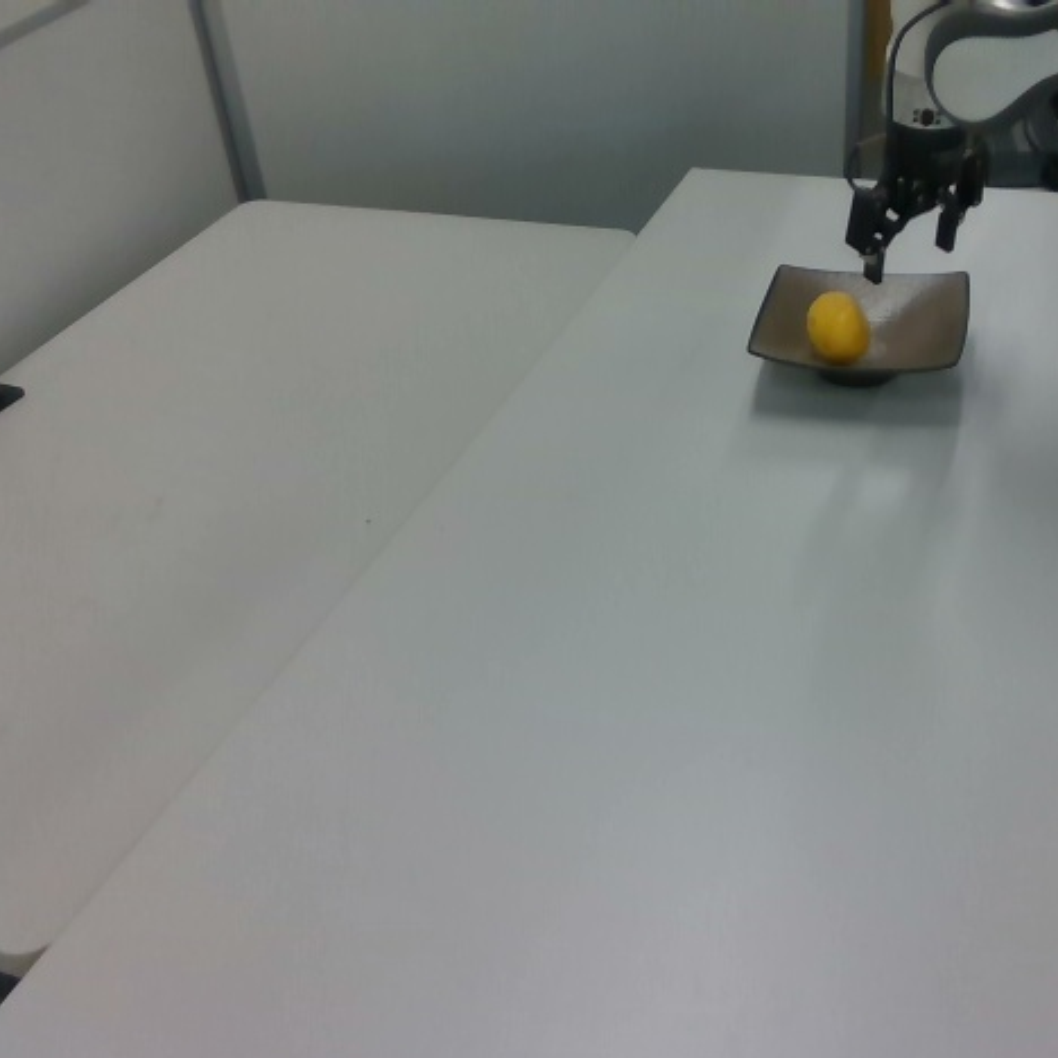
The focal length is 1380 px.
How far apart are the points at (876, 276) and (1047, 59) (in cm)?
33.9
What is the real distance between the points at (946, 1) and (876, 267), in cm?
27.3
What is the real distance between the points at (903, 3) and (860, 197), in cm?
18.4
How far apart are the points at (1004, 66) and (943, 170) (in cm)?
21.4
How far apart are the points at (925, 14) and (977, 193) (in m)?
0.241
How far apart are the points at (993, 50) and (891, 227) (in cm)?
27.2
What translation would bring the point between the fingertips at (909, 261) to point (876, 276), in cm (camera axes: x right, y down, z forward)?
-3.9, 2.1, -2.6
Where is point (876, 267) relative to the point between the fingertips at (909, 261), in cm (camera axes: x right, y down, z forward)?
-4.1, 1.4, -3.4
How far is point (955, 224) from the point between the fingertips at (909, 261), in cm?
5.5
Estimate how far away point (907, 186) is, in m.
1.298
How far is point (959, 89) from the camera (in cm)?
108.6
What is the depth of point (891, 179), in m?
1.294
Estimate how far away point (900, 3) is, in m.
1.174
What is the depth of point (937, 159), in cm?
126.2
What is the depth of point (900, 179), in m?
1.289
